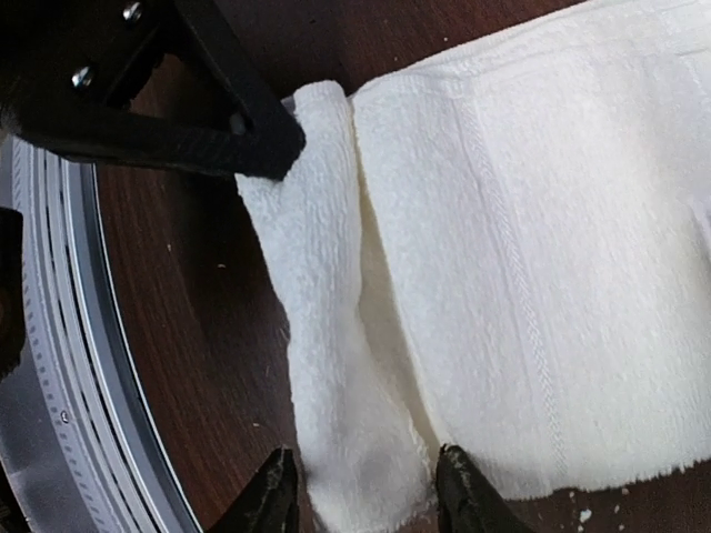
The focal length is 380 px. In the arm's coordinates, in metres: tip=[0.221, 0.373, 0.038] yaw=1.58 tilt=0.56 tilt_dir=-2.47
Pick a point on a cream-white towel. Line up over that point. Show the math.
Cream-white towel: pixel (480, 233)
Spot straight below the gripper: (367, 465)
Gap right in the picture ≈ 0.028 m
Gap up in the picture ≈ 0.062 m
Picture right, in the arm's axes = (cos(yaw), sin(yaw)) = (cos(1.58), sin(1.58)) = (-0.009, 1.000)
Picture up, in the arm's axes = (-sin(yaw), cos(yaw)) = (-1.000, -0.009)
Move = gap right × picture right + gap up × picture up = 0.028 × (-0.009, 1.000) + 0.062 × (-1.000, -0.009) = (-0.062, 0.027) m
New position = tip + move = (0.221, 0.373) + (-0.062, 0.027) = (0.159, 0.400) m
Length of the move = √((-0.062)² + 0.027²) = 0.068 m
Lined up to begin with (within 0.02 m)? 0.068 ≥ 0.02, so no
